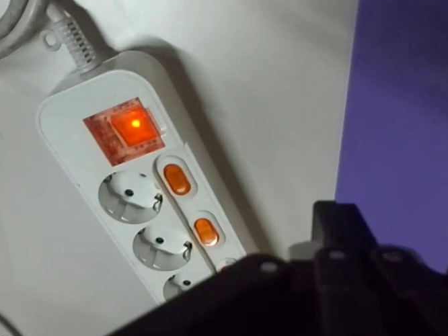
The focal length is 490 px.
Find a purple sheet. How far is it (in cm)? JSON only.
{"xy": [436, 179], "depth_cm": 33.6}
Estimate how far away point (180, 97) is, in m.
0.309
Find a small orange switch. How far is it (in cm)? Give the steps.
Position in the image: (176, 178)
Edges: (168, 165), (186, 194)
Apparent span = sqrt((186 - 168)^2 + (194 - 165)^2) = 34 px
Physical span ≈ 2.1 cm
Distance = focal length * physical span / apparent span = 490 * 2.1 / 34 = 30.3 cm
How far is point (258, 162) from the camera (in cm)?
33.3
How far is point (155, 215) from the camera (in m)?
0.314
